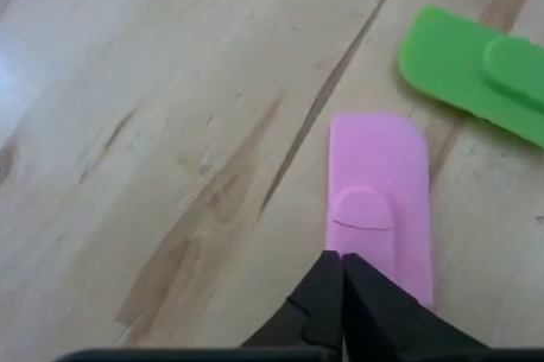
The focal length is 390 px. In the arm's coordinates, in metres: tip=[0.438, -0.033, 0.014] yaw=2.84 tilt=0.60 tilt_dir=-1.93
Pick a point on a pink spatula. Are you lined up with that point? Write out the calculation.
Pink spatula: pixel (379, 216)
Going straight down, the gripper lands at: (338, 269)
Offset right in the picture: about 0.011 m
Offset up in the picture: about 0.014 m
Picture right, in the arm's axes = (cos(yaw), sin(yaw)) = (cos(2.84), sin(2.84)) = (-0.955, 0.297)
Picture up, in the arm's axes = (-sin(yaw), cos(yaw)) = (-0.297, -0.955)
Move = offset right * picture right + offset up * picture up = 0.011 * (-0.955, 0.297) + 0.014 * (-0.297, -0.955) = (-0.015, -0.010) m
Target = tip + move = (0.438, -0.033) + (-0.015, -0.010) = (0.423, -0.043) m
Length of the move = sqrt((-0.015)^2 + (-0.010)^2) = 0.018 m
Lined up (within 0.02 m)? 0.018 < 0.02, so yes
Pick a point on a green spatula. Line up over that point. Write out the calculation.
Green spatula: pixel (500, 76)
Going straight down, the gripper lands at: (338, 269)
Offset right in the picture: about 0.051 m
Offset up in the picture: about 0.058 m
Picture right, in the arm's axes = (cos(yaw), sin(yaw)) = (cos(2.84), sin(2.84)) = (-0.955, 0.297)
Picture up, in the arm's axes = (-sin(yaw), cos(yaw)) = (-0.297, -0.955)
Move = offset right * picture right + offset up * picture up = 0.051 * (-0.955, 0.297) + 0.058 * (-0.297, -0.955) = (-0.066, -0.040) m
Target = tip + move = (0.438, -0.033) + (-0.066, -0.040) = (0.372, -0.073) m
Length of the move = sqrt((-0.066)^2 + (-0.040)^2) = 0.077 m
Lined up to begin with (within 0.02 m)? 0.077 >= 0.02, so no
